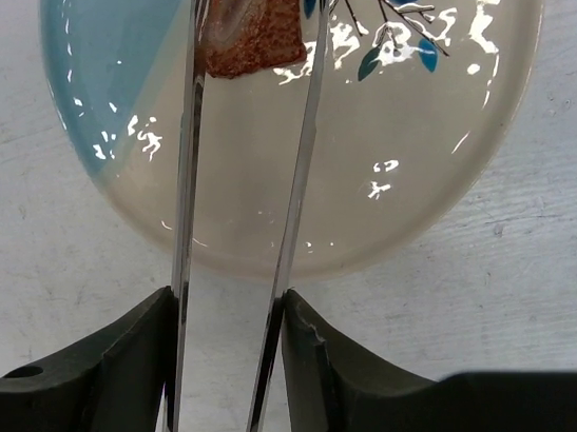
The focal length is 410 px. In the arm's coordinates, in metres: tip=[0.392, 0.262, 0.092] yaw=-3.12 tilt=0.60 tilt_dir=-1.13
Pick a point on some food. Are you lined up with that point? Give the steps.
Food: pixel (252, 28)
Going straight down, the gripper lands at: (268, 244)
Gap right in the picture ≈ -0.008 m
Gap up in the picture ≈ 0.097 m
Picture right, in the arm's axes = (cos(yaw), sin(yaw)) = (cos(-3.12), sin(-3.12)) = (-1.000, -0.022)
Picture up, in the arm's axes = (-sin(yaw), cos(yaw)) = (0.022, -1.000)
Move = gap right · picture right + gap up · picture up = -0.008 · (-1.000, -0.022) + 0.097 · (0.022, -1.000) = (0.010, -0.097) m
New position = tip + move = (0.392, 0.262) + (0.010, -0.097) = (0.402, 0.165) m
Distance to move = √(0.010² + (-0.097)²) = 0.098 m
Lined up (within 0.02 m)? 0.098 ≥ 0.02, so no
